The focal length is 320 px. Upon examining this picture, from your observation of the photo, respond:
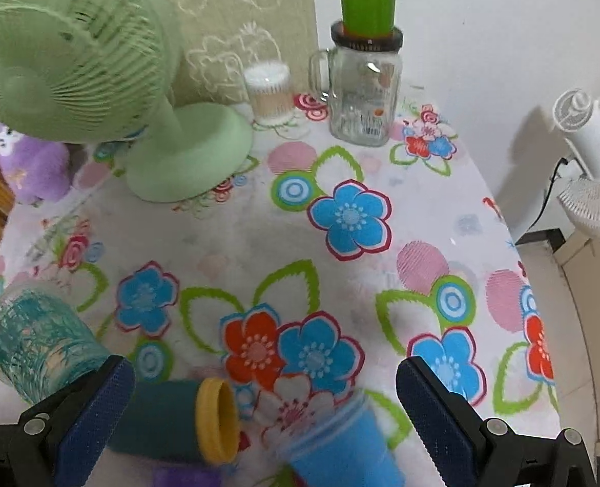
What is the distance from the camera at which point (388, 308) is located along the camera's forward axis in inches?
10.41

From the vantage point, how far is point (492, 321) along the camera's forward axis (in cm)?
25.0

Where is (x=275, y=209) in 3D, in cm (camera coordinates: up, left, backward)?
(3.5, 2.4, -32.4)

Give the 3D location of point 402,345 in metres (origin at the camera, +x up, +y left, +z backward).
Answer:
(-0.084, -0.089, -0.247)

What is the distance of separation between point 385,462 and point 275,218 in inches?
9.47

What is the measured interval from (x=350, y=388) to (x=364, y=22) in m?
0.323

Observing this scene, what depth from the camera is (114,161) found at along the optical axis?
1.290ft

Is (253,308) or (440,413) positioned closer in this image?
(440,413)

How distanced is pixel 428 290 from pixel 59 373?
0.925 feet

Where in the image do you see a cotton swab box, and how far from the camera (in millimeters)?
[269,93], 348 millimeters

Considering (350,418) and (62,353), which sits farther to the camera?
(350,418)

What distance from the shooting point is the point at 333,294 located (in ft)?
0.900

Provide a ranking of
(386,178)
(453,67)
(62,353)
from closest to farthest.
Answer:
(62,353) → (386,178) → (453,67)

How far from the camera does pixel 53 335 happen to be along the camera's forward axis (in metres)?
0.115

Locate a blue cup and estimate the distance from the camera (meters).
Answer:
(343, 462), 0.154 meters

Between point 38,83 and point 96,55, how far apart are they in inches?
2.03

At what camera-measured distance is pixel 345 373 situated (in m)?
0.239

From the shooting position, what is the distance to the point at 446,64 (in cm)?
40.9

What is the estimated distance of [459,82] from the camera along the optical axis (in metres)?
0.439
